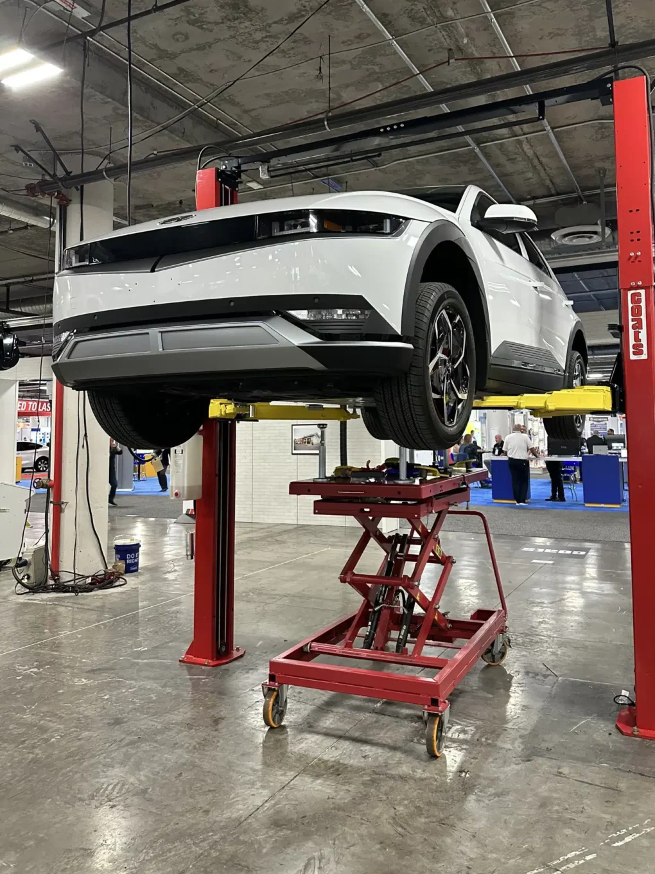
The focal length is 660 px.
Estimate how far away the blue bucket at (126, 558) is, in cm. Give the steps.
Opposite edges: (125, 539), (125, 574)
Actual size: about 37.3 cm
Size in pixels = 574 - 539 = 35 px
Depth = focal length * actual size / size in pixels = 660 * 37.3 / 35 = 703.4 cm
